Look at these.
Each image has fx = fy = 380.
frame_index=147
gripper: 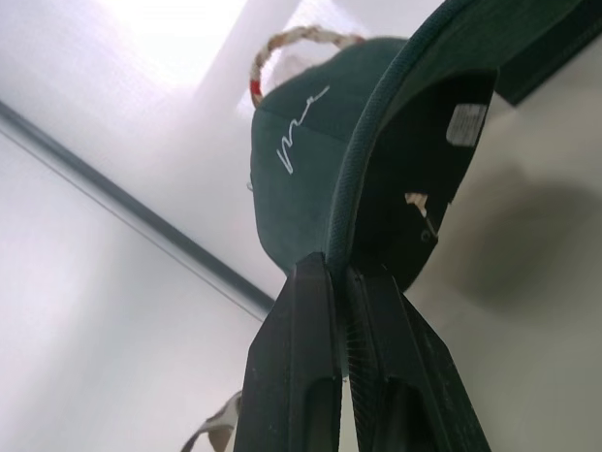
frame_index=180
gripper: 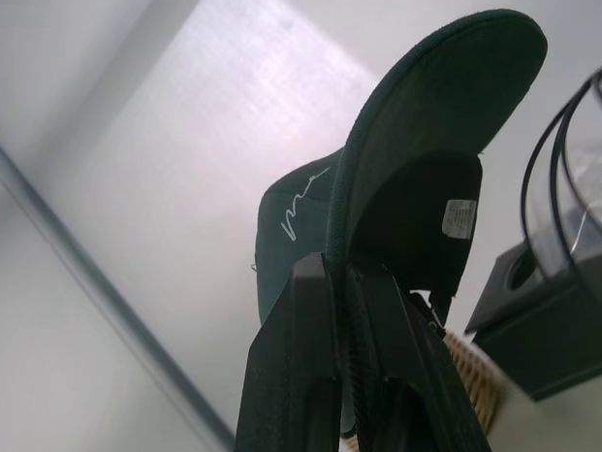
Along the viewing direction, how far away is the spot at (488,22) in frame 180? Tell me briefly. Depth: 89 millimeters.
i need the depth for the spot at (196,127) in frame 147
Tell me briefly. Maybe 769 millimeters.
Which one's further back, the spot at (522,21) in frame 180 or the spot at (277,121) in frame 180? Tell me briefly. Looks like the spot at (277,121) in frame 180.
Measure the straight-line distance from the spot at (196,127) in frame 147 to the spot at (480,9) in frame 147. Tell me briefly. Roughly 743 millimeters.
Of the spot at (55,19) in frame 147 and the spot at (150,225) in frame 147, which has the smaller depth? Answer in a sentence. It looks like the spot at (55,19) in frame 147 is nearer.
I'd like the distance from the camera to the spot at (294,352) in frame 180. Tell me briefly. Estimated at 62 millimeters.
